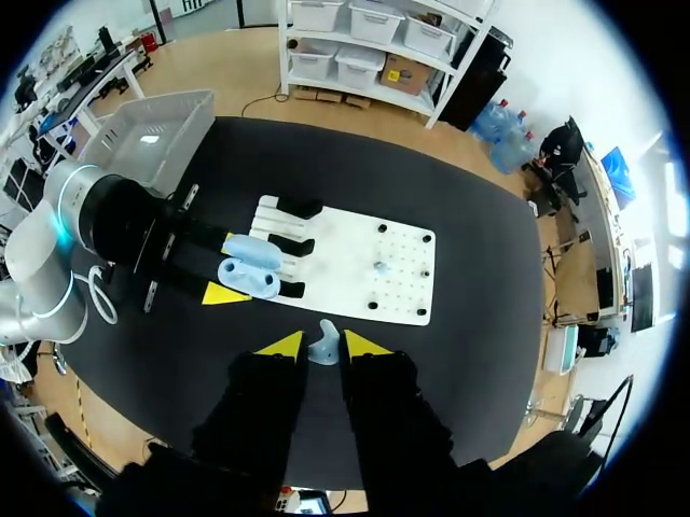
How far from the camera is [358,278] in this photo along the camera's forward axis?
0.329 meters

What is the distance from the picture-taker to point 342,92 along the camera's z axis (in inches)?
55.91

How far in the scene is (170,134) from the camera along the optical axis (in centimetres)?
37.9

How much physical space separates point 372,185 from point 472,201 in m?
0.223

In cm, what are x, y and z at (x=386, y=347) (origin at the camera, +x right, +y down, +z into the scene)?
(8.1, 14.2, 31.0)

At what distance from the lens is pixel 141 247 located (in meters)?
0.148

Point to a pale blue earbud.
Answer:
(323, 346)

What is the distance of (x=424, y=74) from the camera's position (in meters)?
1.127

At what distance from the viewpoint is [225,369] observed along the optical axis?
278 mm

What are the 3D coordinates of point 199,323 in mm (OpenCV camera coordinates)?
(-198, 109, 291)

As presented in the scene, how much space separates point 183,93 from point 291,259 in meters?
0.440

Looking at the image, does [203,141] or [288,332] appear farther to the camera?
[203,141]

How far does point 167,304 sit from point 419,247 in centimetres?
42.3

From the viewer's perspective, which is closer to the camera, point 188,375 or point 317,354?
point 317,354

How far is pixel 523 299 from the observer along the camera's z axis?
1.174 ft

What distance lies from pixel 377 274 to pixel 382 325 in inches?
3.06

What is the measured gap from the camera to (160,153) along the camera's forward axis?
14.37 inches

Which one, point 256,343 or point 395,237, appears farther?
point 395,237
